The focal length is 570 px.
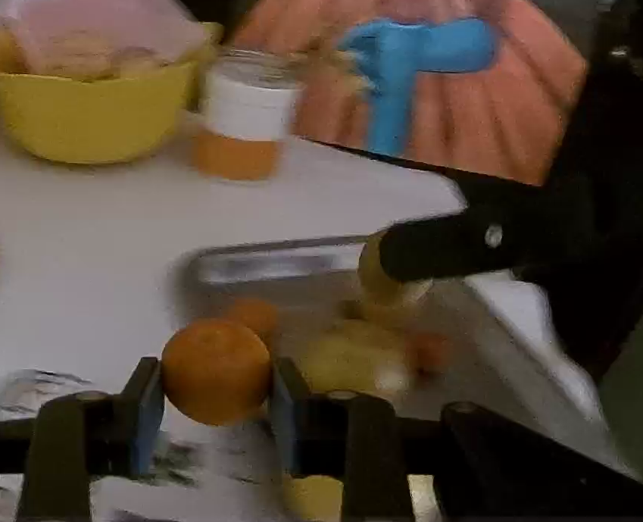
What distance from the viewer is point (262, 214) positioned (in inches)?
17.69

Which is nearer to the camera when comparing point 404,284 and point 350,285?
point 404,284

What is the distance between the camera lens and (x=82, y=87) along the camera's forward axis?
35.3 centimetres

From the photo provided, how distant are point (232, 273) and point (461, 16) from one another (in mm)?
628

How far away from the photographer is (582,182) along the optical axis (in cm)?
11.2

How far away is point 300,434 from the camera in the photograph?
0.105 m

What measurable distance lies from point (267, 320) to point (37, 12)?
28.8 cm

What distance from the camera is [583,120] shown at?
0.916 m

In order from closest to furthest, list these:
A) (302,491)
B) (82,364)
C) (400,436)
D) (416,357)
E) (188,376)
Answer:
(400,436) < (188,376) < (302,491) < (82,364) < (416,357)

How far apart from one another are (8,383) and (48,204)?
0.178 meters

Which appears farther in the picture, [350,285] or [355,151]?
[355,151]

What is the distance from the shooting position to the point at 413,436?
0.315ft

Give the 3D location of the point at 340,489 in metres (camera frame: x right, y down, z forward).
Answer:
(0.010, 0.088, 0.205)

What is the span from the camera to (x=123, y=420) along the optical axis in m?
0.101

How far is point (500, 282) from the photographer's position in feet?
1.470

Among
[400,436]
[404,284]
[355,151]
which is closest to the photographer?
[400,436]

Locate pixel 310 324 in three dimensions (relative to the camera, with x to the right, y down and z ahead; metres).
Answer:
(-0.006, 0.039, 0.347)

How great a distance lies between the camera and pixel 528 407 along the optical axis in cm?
32.6

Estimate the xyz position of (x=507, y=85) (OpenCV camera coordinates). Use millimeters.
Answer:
(313, -279, 856)

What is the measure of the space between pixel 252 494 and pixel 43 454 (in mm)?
177

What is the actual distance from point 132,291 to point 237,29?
1.781ft

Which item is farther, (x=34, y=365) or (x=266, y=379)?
(x=34, y=365)

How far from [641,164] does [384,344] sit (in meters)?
0.180
